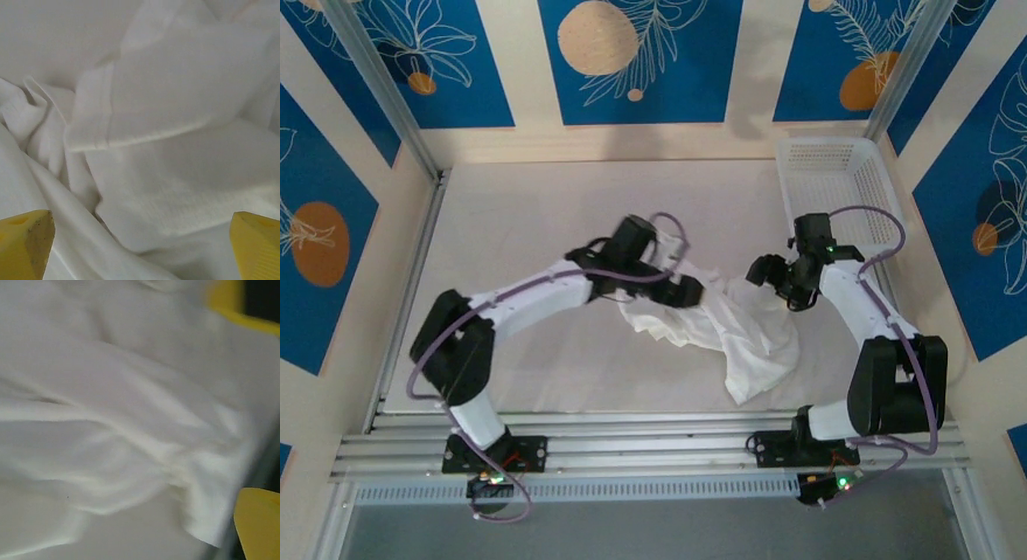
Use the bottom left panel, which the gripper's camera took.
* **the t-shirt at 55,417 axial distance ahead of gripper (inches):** 4.4
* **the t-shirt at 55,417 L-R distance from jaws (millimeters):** left by 39
